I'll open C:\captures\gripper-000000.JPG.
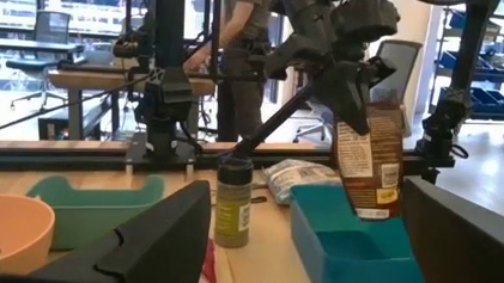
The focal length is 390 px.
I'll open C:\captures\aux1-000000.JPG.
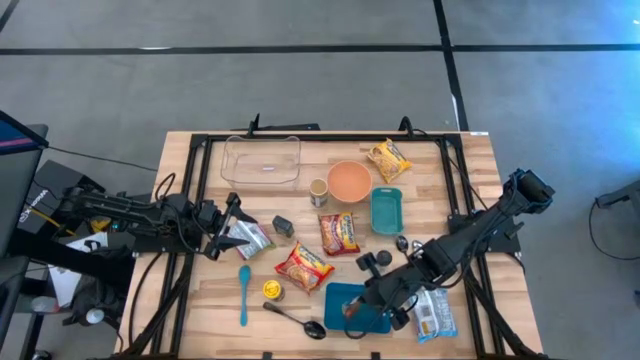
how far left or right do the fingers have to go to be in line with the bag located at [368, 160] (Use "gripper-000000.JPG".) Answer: 8.5 cm right
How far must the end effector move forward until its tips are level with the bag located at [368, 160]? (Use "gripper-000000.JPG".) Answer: 28.3 cm
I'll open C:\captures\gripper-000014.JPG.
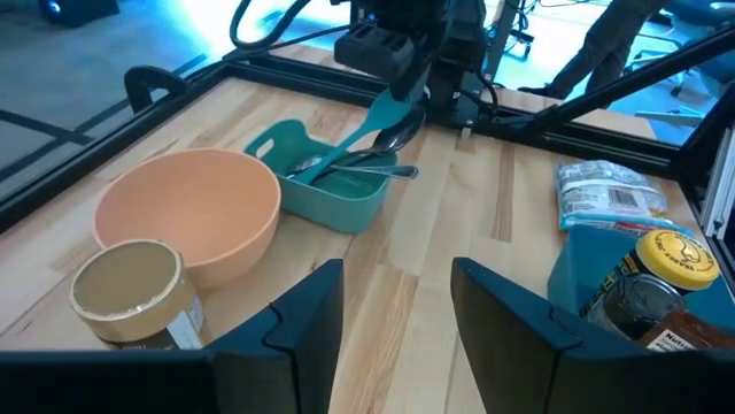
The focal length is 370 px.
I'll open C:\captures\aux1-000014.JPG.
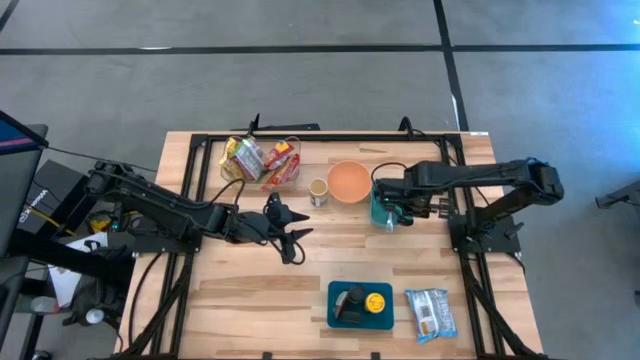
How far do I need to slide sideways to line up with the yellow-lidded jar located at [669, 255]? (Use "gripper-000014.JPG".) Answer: 20.3 cm right
